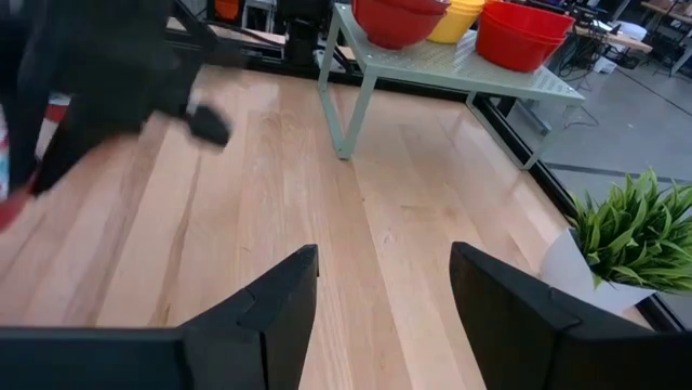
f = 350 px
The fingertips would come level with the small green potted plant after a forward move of 0.162 metres.
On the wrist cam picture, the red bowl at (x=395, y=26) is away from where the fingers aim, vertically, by 0.098 metres up.
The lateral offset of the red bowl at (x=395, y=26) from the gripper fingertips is 0.043 metres right.
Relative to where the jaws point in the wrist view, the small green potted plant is 0.097 metres down.
